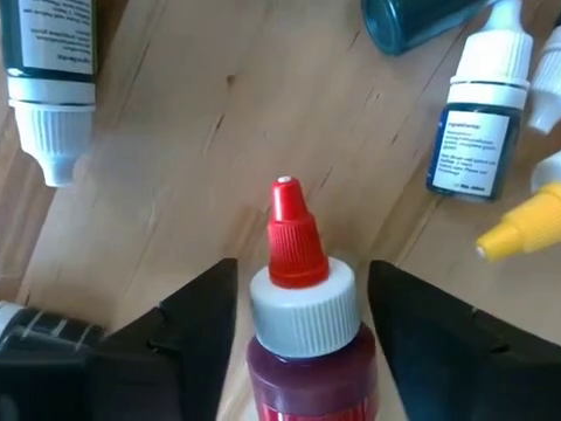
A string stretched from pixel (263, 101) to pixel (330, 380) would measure 7.1 centimetres.
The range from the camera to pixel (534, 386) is 5.0 centimetres.
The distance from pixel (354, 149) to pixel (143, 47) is 6.2 centimetres.
